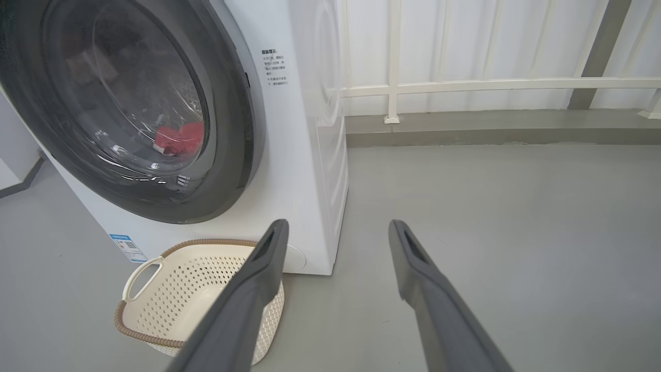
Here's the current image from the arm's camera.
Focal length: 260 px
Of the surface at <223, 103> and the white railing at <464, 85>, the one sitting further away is the white railing at <464, 85>.
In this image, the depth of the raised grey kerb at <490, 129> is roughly 112.5cm.
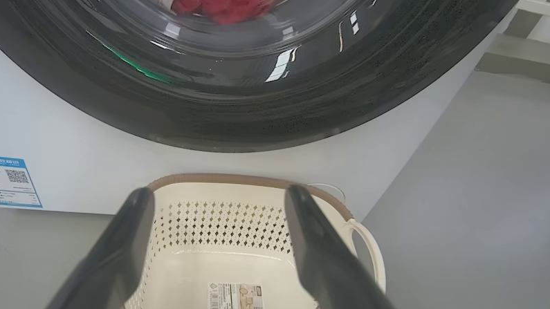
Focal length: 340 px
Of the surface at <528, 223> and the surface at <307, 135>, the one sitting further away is the surface at <528, 223>.
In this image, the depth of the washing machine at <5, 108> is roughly 35.6cm.
